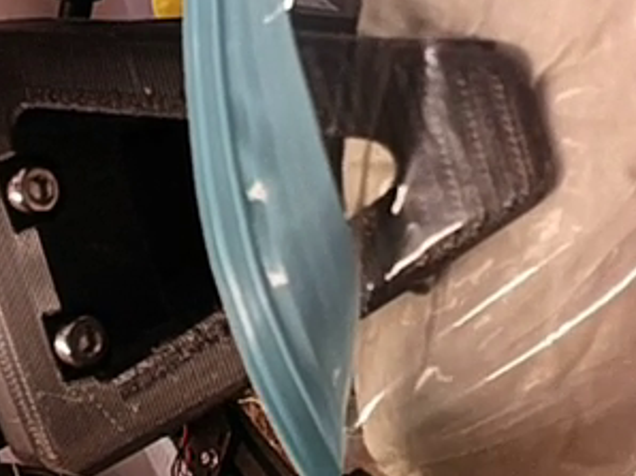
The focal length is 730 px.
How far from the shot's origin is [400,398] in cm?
9.0

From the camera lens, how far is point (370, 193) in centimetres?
8.0

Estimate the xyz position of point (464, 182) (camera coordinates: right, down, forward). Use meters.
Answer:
(0.016, -0.006, 0.077)

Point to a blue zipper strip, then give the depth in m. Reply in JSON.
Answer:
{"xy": [250, 154], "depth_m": 0.076}

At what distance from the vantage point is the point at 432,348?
0.088m

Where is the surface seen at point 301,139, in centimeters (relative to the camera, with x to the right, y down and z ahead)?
(-0.2, -1.0, 7.6)

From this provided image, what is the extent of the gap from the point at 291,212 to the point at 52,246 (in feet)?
0.116

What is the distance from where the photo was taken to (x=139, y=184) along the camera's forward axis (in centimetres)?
10.1

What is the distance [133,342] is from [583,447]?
0.061 m

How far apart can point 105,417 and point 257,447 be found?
0.417 metres

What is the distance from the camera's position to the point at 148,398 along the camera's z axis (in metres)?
0.089

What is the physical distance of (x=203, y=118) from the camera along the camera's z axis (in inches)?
3.03

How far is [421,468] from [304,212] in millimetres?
41

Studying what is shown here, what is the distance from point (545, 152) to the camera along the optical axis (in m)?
0.078

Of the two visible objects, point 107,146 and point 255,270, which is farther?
point 107,146

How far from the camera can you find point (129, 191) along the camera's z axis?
100 mm

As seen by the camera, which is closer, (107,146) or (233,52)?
(233,52)
